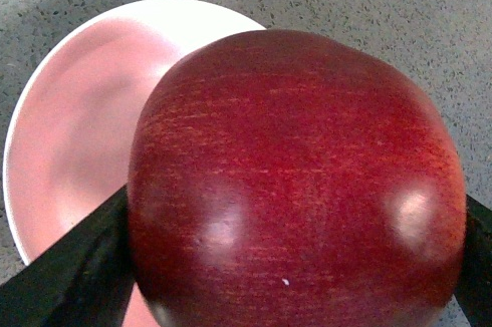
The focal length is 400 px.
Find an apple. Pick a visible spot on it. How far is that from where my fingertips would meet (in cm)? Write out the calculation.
Where the fingertips would meet: pixel (283, 190), depth: about 10.2 cm
Apple: pixel (294, 160), depth: about 6.9 cm
Forward = object depth - fingertip depth = 6.9 - 10.2 = -3.3 cm
Right of the fingertips: about -0.1 cm
Down from the fingertips: about -1.2 cm
Distance = sqrt(forward^2 + right^2 + down^2) = sqrt((-3.3)^2 + (-0.1)^2 + (-1.2)^2) = 3.5 cm
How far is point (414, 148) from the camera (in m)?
0.074
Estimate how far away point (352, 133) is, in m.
0.071
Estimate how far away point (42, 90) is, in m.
0.124
